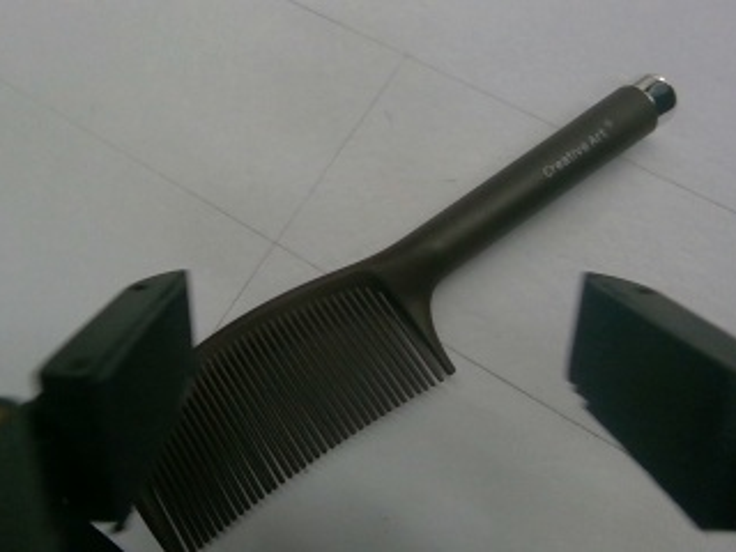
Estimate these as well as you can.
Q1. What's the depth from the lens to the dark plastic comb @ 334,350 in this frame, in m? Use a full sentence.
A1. In this image, the depth of the dark plastic comb @ 334,350 is roughly 0.163 m.

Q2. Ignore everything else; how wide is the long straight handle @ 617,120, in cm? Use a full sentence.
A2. A grasp on the long straight handle @ 617,120 requires a jaw opening of about 1.7 cm.

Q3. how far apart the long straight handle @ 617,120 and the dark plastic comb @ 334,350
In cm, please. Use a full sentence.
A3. The dark plastic comb @ 334,350 lies at a distance from the long straight handle @ 617,120 of about 12.0 cm.

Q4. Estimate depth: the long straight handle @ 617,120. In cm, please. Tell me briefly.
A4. The long straight handle @ 617,120 sits 16.4 cm from the camera.

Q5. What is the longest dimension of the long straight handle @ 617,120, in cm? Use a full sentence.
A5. Judging from the image, the long straight handle @ 617,120 is about 11.3 cm long.

